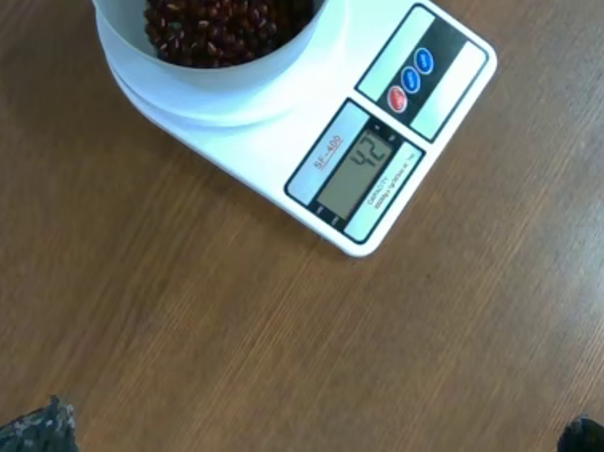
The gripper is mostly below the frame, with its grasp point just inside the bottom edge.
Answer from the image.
Is the white bowl at 119,2 rightward of where the gripper currently is?
No
Find: distance between gripper tips and the scale at 331,136.
22.6 cm
How much up-down offset separates the white bowl at 119,2 from the TCP's approach line in the tool frame?
Up by 7.4 cm
From the fingertips, how far forward (along the gripper axis) is the white bowl at 119,2?
22.0 cm
